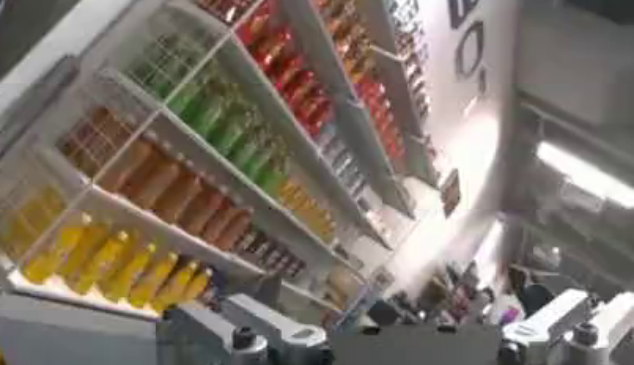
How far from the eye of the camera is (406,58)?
8.076 feet

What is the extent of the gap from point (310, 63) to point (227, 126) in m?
0.53

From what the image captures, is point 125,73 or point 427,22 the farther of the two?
point 427,22

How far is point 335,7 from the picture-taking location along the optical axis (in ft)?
6.14

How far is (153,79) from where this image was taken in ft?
5.04

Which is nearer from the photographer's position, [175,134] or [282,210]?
[175,134]

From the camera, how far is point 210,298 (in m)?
2.50

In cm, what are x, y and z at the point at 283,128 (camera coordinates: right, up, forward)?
(-13.1, 22.7, 218.7)

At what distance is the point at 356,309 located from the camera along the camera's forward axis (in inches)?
189.98

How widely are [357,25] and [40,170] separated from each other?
1.22 metres

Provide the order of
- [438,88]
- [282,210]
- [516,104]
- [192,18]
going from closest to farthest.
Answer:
[192,18], [282,210], [438,88], [516,104]

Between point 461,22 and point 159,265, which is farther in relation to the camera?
point 461,22

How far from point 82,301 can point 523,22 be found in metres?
4.10

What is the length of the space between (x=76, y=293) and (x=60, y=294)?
6.3 cm

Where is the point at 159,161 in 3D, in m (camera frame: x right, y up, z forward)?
(-0.479, 0.068, 1.668)

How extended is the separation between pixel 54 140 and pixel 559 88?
4620mm

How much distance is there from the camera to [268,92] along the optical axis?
1834 mm

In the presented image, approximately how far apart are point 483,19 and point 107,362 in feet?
10.61

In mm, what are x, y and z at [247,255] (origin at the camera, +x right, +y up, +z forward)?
(-330, -354, 2626)

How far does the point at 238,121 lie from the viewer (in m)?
1.84

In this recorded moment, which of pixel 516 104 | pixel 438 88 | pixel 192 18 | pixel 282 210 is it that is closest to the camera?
pixel 192 18

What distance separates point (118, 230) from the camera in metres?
1.74

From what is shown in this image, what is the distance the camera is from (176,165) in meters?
1.74
